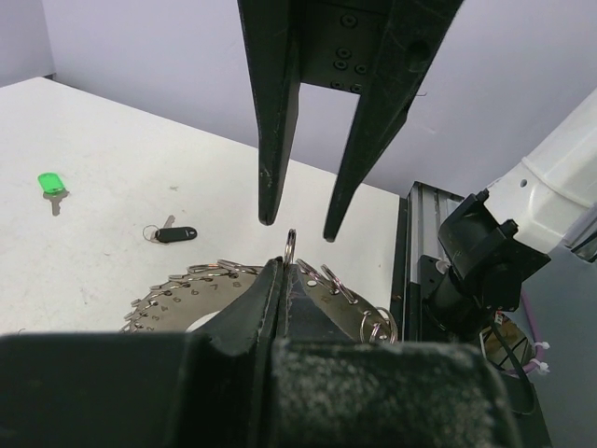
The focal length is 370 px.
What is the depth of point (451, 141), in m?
0.604
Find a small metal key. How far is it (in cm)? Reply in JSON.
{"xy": [54, 198], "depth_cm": 44.0}
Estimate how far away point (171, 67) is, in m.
0.658
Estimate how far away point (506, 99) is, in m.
0.547
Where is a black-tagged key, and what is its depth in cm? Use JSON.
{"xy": [174, 233], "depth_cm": 43.4}
